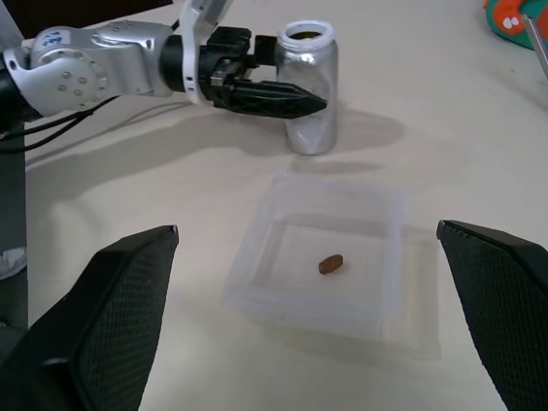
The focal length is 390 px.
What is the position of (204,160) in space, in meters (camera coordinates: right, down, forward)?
(-0.068, -0.043, 0.375)

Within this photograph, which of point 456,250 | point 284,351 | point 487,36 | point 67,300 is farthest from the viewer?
point 487,36

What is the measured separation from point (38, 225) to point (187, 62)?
0.191 meters

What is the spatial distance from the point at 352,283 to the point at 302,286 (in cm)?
3.5

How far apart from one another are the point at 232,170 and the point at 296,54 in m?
0.119

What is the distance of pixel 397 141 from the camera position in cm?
36.9

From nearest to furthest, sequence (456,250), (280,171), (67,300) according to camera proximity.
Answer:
(67,300), (456,250), (280,171)

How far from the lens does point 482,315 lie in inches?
3.24

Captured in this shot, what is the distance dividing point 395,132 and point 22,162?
1.346 feet

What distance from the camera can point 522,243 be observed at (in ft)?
0.248

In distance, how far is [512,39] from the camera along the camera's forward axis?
0.466m

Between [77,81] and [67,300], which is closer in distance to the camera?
[67,300]

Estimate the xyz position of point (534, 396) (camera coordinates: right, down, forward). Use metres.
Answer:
(0.045, 0.033, 0.066)

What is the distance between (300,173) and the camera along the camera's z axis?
34.9 centimetres

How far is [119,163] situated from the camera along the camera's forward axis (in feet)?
1.259

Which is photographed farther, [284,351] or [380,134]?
[380,134]

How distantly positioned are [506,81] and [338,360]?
1.225ft

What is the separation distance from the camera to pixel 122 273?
2.75 inches

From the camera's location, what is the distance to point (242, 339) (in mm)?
257

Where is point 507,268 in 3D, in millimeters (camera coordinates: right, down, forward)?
(45, 12, 74)

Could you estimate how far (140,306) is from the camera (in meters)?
0.077

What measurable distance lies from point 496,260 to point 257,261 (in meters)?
0.228

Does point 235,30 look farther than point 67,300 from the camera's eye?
Yes
